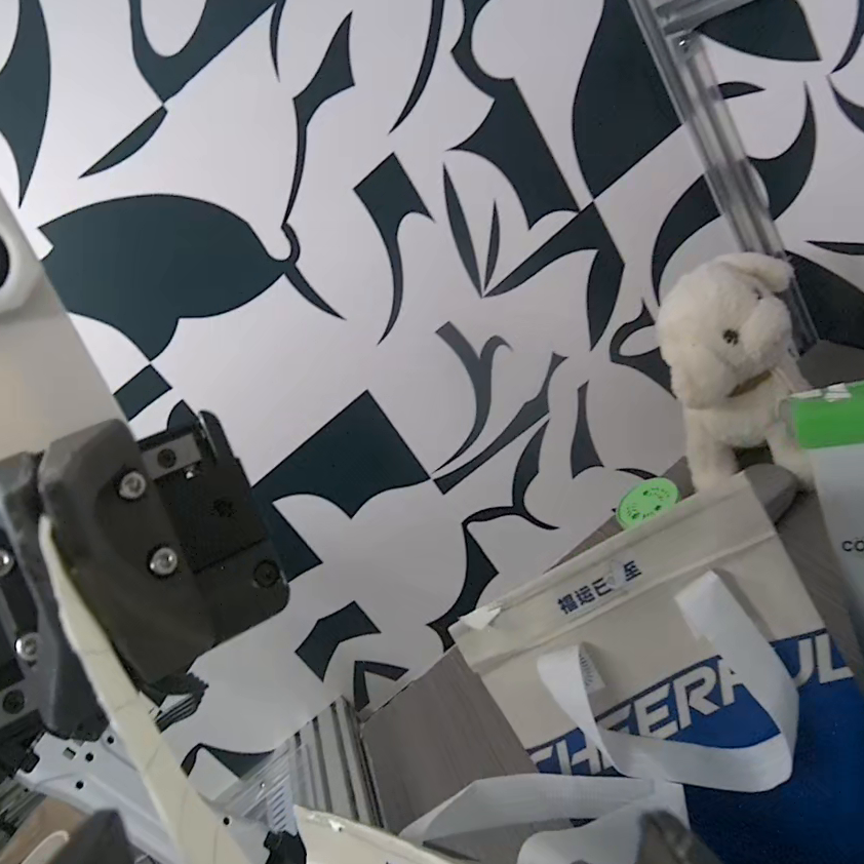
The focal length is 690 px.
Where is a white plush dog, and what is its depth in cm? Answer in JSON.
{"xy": [721, 317], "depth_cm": 62.4}
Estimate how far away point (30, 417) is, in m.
0.205
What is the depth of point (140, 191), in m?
0.674
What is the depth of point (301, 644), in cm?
86.4
